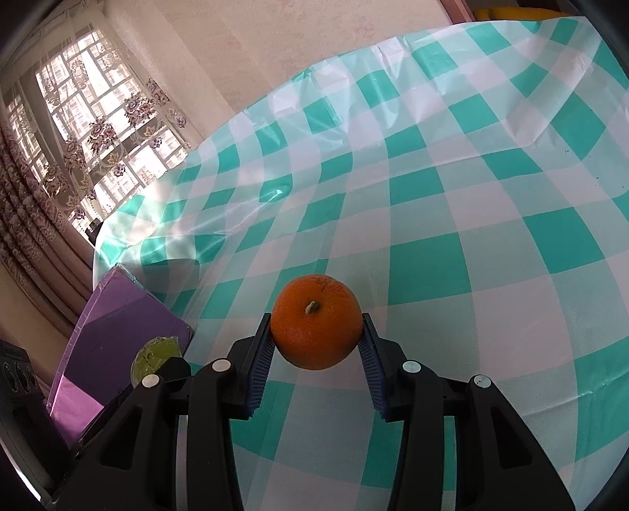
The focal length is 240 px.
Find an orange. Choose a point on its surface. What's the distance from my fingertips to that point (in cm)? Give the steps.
Where the fingertips would meet: pixel (318, 327), depth ≈ 12.9 cm
Orange: pixel (315, 315), depth ≈ 10.0 cm
Forward = object depth − fingertip depth = 10.0 − 12.9 = -2.9 cm
Right of the fingertips ≈ -0.2 cm
Down from the fingertips ≈ -1.4 cm
Distance = √(forward² + right² + down²) = √((-2.9)² + (-0.2)² + (-1.4)²) = 3.2 cm
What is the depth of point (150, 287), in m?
0.390
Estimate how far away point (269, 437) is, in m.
0.124
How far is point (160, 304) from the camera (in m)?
0.224
